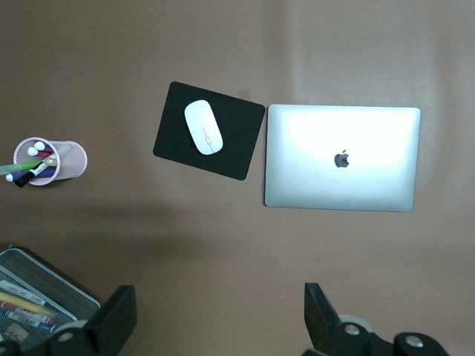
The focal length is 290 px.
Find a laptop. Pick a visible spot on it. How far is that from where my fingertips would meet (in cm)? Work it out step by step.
Where the fingertips would meet: pixel (221, 289), depth ≈ 16.4 cm
Laptop: pixel (337, 157), depth ≈ 58.5 cm
Ahead = object depth - fingertip depth = 58.5 - 16.4 = 42.1 cm
Right of the fingertips ≈ 20.9 cm
Down from the fingertips ≈ -11.0 cm
Straight-line distance = sqrt(ahead^2 + right^2 + down^2) = sqrt(42.1^2 + 20.9^2 + (-11.0)^2) = 48.3 cm
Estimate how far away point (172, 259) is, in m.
0.638
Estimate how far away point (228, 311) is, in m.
0.640
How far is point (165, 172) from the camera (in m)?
0.622
